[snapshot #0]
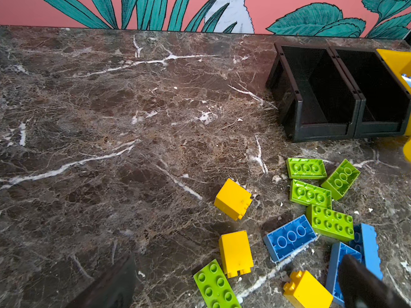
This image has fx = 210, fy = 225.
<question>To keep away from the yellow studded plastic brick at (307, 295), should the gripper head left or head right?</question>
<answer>left</answer>
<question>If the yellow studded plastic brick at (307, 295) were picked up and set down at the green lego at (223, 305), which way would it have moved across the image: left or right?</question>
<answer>left</answer>
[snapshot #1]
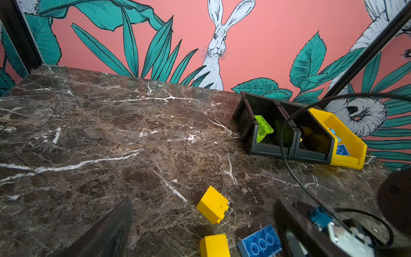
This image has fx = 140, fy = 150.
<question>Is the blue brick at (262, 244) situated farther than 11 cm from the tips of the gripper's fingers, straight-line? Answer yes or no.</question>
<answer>yes</answer>
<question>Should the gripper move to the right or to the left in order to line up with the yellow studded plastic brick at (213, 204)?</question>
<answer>right</answer>
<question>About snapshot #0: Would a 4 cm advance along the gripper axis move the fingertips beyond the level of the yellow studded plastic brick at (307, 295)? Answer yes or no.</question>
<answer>no</answer>
